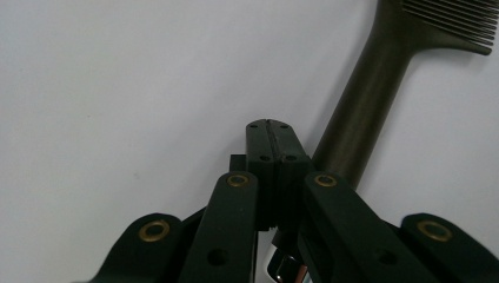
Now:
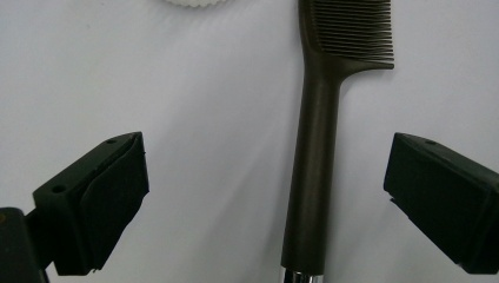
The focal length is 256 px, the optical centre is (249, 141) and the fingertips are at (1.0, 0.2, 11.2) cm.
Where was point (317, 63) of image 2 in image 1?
[392, 19]
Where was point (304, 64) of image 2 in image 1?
[373, 21]
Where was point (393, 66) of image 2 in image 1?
[490, 52]
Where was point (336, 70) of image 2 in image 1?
[414, 35]
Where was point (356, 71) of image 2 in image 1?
[439, 45]
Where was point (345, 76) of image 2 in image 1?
[423, 46]
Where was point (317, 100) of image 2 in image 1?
[379, 62]
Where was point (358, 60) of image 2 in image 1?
[446, 33]
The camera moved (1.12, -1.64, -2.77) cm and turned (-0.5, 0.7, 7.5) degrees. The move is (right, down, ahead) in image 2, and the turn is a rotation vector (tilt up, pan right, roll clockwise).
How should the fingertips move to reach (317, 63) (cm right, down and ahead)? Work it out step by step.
Same point in image 1: (392, 19)
Lens distortion: small
Corrected for the turn = (392, 19) rotated by (0.5, -0.7, -7.5) degrees = (371, 0)
Shift in y = 0 - 63 = -63 px
Pixels from centre = 0 - 141 = -141 px
Depth = (focal length * move down - pixels from centre * move ahead) / shift = (256 * (-1.64) - (-141) * (-2.77)) / (-63) = (-419.84 - 390.57) / (-63) = -810.41 / (-63) = 12.9 cm
Right of the camera = (x - centre x) * depth / focal length = (317 - 249) * 12.9 / 256 = 3.4 cm
Down from the camera = (y - centre y) * depth / focal length = (63 - 141) * 12.9 / 256 = -3.9 cm
Offset = (right, down, depth) - fingertips = (3.4, -3.9, 12.9) - (1.0, 0.2, 11.2) = (2.4, -4.1, 1.7) cm
Between the fingers? no
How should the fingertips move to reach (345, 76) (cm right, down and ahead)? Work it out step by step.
Same point in image 1: (423, 46)
Lens distortion: small
Corrected for the turn = (423, 46) rotated by (0.5, -0.7, -7.5) degrees = (405, 23)
Shift in x = 405 - 345 = 60 px
Pixels from centre = 405 - 249 = 156 px
Depth = (focal length * move right - pixels from centre * move ahead) / shift = (256 * 1.12 - 156 * (-2.77)) / 60 = (286.72 - (-432.12)) / 60 = 718.84 / 60 = 12.0 cm
Right of the camera = (x - centre x) * depth / focal length = (345 - 249) * 12.0 / 256 = 4.5 cm
Down from the camera = (y - centre y) * depth / focal length = (76 - 141) * 12.0 / 256 = -3.0 cm
Offset = (right, down, depth) - fingertips = (4.5, -3.0, 12.0) - (1.0, 0.2, 11.2) = (3.5, -3.2, 0.8) cm
Between the fingers? no
